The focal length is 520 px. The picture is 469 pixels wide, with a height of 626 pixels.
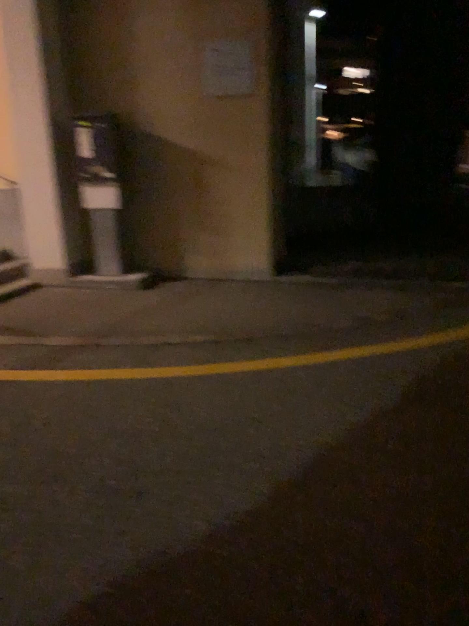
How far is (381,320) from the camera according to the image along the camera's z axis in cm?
447

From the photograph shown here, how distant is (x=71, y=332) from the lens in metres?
4.21

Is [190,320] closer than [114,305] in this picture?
Yes

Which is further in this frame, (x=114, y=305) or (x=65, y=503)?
(x=114, y=305)

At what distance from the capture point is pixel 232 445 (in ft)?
8.77

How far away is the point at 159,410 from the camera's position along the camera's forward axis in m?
3.03

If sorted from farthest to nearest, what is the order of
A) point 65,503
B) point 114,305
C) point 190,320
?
point 114,305 → point 190,320 → point 65,503

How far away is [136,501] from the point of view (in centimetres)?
225

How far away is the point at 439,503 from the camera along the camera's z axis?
7.32 feet

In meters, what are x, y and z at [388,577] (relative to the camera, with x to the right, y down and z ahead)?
(0.55, 0.96, 1.85)

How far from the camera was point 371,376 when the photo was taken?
3.46 metres

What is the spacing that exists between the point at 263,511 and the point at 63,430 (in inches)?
48.3

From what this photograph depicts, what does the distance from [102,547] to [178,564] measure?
0.31 m

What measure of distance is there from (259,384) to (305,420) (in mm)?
530

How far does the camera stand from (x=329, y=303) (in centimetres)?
492

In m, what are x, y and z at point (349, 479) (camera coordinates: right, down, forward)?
(0.53, 0.80, 2.40)

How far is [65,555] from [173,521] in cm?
43

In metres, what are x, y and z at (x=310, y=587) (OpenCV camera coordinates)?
(0.27, 0.98, 1.82)

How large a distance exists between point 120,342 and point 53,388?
2.71ft

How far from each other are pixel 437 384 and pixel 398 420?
0.60 meters

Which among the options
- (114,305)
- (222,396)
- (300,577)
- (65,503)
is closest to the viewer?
(300,577)

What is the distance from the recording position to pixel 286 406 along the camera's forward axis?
3.08 m
